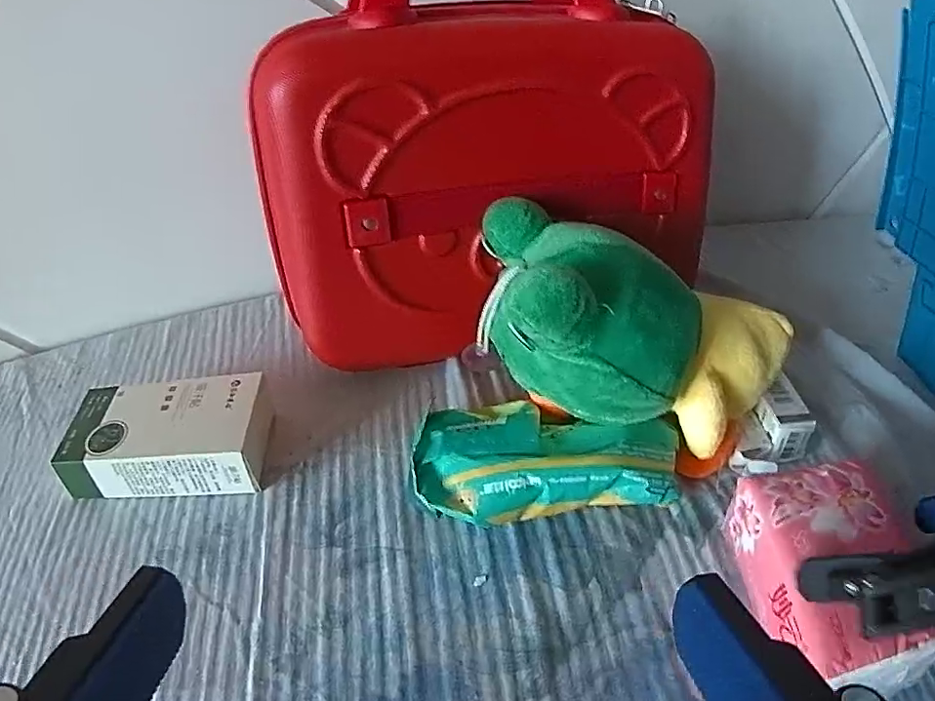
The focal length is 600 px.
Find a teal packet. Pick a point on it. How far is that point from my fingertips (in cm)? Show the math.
Where the fingertips would meet: pixel (422, 560), depth ≈ 13.1 cm
Teal packet: pixel (487, 467), depth ≈ 29.1 cm
Ahead = object depth − fingertip depth = 29.1 − 13.1 = 16.0 cm
Right of the fingertips ≈ 3.1 cm
Down from the fingertips ≈ -0.4 cm
Straight-line distance = √(ahead² + right² + down²) = √(16.0² + 3.1² + (-0.4)²) = 16.3 cm
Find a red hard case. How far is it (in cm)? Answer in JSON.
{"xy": [395, 115], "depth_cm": 29.2}
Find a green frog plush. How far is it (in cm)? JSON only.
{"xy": [585, 318], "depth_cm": 24.8}
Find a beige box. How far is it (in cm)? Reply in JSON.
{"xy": [194, 436], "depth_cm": 33.4}
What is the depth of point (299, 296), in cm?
36.1
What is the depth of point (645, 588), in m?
0.273
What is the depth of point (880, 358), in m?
0.388
